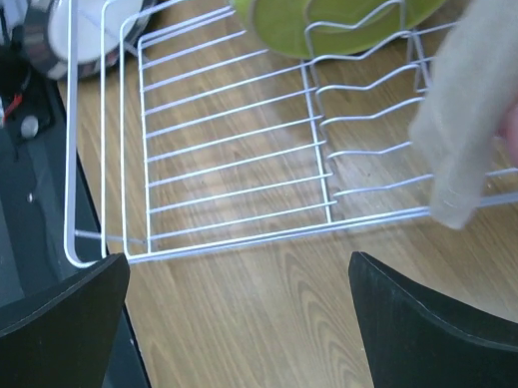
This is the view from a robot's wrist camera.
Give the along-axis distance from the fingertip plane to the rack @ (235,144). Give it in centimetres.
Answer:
24.9 cm
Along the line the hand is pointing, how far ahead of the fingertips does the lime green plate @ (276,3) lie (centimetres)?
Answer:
23.0 cm
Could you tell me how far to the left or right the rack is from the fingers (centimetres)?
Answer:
1.1 cm to the left
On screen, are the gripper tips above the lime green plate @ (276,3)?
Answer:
No
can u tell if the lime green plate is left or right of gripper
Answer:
Right
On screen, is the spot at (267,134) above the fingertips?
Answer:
Yes
